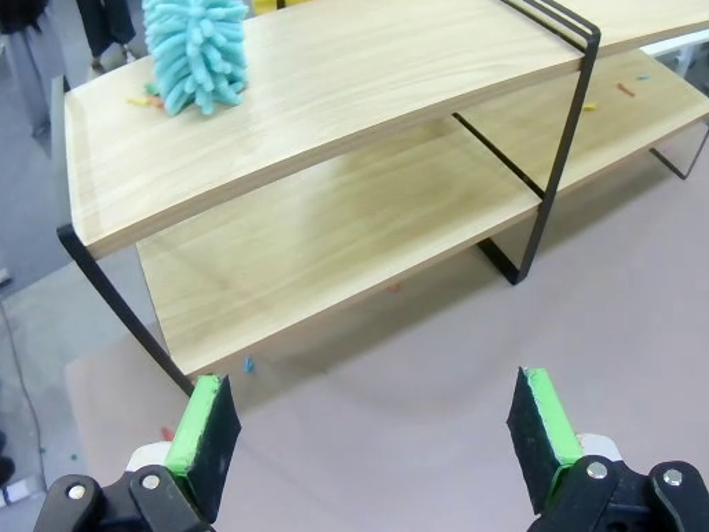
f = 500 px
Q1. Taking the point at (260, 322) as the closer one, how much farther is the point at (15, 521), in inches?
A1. 28.9

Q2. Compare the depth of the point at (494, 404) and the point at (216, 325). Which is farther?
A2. point at (494, 404)

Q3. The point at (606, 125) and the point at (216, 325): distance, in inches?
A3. 20.5

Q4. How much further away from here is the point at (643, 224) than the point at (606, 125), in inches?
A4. 4.2

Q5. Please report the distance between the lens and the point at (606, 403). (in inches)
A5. 20.8

